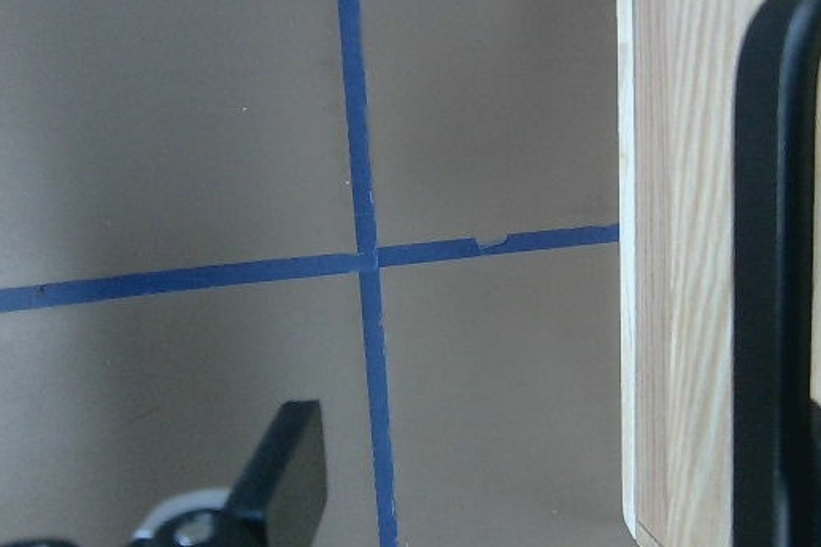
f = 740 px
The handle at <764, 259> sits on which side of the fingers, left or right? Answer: Right.
